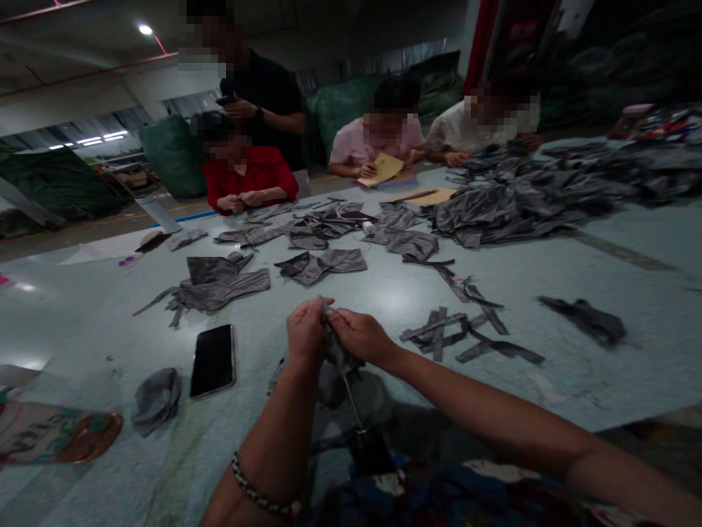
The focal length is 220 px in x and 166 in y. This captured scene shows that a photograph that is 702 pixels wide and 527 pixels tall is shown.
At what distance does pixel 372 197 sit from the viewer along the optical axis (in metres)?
1.03

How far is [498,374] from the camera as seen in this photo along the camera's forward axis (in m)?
0.37

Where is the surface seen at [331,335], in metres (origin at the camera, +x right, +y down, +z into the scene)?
(-0.029, 0.130, 0.311)

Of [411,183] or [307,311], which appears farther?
[411,183]

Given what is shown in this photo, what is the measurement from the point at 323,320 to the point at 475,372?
10.35 inches

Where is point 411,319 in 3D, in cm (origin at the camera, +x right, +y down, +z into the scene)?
(11.7, 14.7, 46.8)

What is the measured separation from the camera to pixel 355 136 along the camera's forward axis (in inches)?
44.42

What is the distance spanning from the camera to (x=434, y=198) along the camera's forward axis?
2.909 feet

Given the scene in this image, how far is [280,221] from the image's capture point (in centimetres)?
94.0

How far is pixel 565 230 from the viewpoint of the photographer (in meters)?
0.67

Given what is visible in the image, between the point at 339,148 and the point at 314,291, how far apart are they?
112.1 cm

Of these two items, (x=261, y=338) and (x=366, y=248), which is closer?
(x=261, y=338)

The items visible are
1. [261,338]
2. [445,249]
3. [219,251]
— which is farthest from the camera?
[219,251]

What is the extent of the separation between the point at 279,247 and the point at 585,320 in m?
0.76

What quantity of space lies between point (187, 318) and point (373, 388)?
1.569ft

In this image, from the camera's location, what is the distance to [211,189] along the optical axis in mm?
1073

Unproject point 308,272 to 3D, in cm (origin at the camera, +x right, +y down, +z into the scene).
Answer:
(-11.9, 3.3, 60.9)

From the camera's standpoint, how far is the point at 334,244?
0.73 metres

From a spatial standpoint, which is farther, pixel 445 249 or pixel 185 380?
pixel 445 249

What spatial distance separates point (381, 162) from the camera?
1077 mm

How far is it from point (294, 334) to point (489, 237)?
0.59 m

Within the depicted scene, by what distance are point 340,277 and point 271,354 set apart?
27.7 centimetres

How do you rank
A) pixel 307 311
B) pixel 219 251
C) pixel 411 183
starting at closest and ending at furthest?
pixel 307 311 < pixel 219 251 < pixel 411 183
